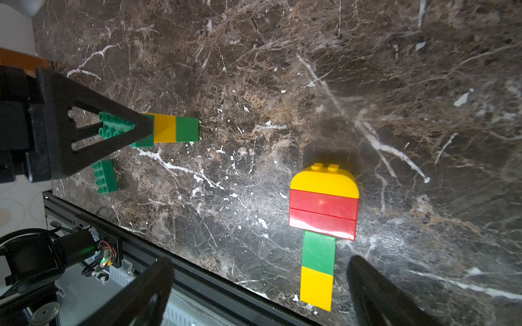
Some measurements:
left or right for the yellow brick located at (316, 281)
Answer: right
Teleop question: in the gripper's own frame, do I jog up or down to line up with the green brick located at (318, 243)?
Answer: down
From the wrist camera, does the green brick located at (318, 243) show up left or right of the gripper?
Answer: right
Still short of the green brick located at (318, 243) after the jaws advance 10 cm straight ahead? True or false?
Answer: false
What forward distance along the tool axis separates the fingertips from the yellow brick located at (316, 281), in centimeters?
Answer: 5.6 cm
